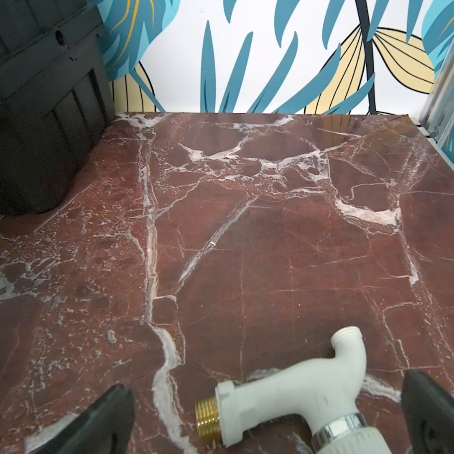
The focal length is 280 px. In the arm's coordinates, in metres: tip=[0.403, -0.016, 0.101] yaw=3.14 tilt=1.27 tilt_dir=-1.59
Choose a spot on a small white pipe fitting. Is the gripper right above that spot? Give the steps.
Small white pipe fitting: pixel (289, 404)
Spot straight below the gripper: (260, 445)
Error right in the image ≈ 0.014 m
Error up in the image ≈ 0.014 m
Image right, in the arm's axes = (cos(yaw), sin(yaw)) = (cos(3.14), sin(3.14)) = (-1.000, 0.002)
Image up, in the arm's axes = (-sin(yaw), cos(yaw)) = (-0.002, -1.000)
Move = error right · image right + error up · image up = 0.014 · (-1.000, 0.002) + 0.014 · (-0.002, -1.000) = (-0.014, -0.014) m
New position = tip + move = (0.403, -0.016) + (-0.014, -0.014) = (0.389, -0.030) m
Length of the move = √((-0.014)² + (-0.014)²) = 0.01980 m
Lined up (within 0.02 m)? 0.01980 < 0.02, so yes
